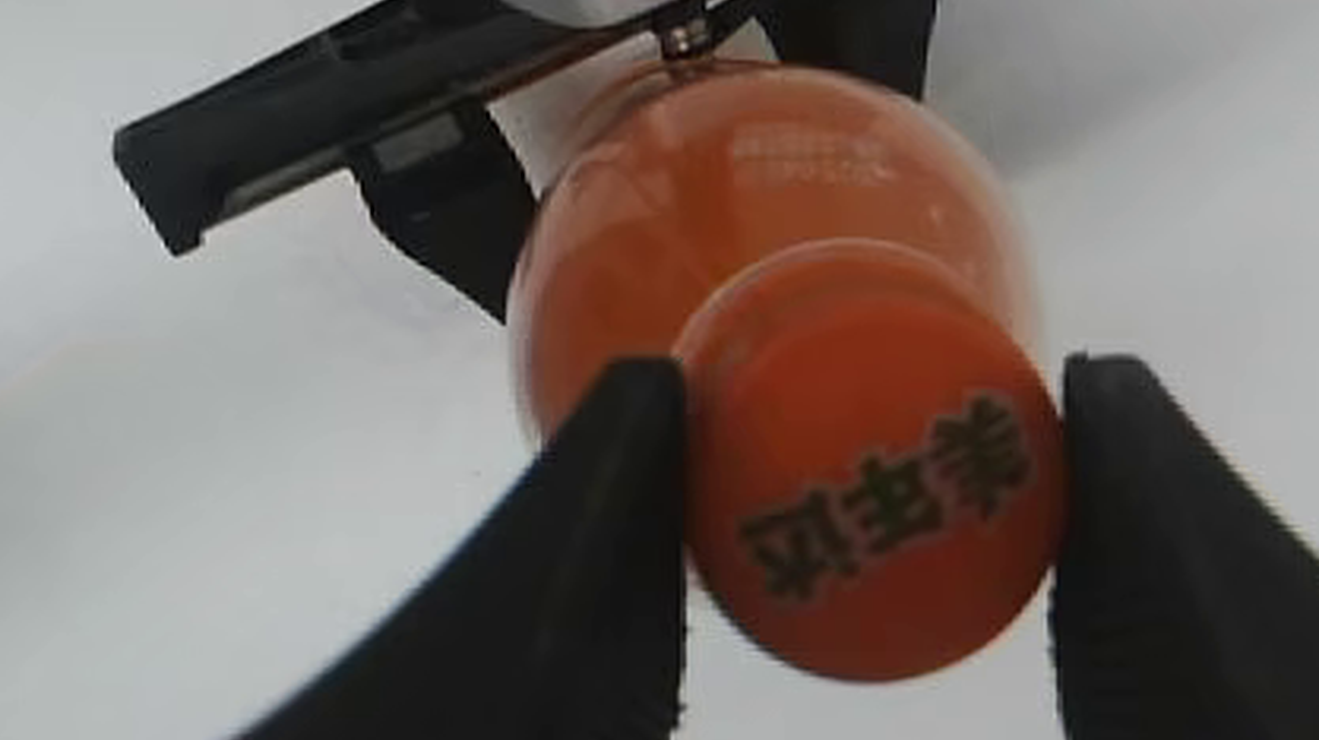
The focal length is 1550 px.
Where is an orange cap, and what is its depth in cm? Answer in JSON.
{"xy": [874, 431], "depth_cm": 10.9}
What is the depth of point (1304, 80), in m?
0.363
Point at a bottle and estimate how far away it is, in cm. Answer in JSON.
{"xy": [805, 324], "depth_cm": 11.1}
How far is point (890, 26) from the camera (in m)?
0.252
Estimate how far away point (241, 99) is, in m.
0.230
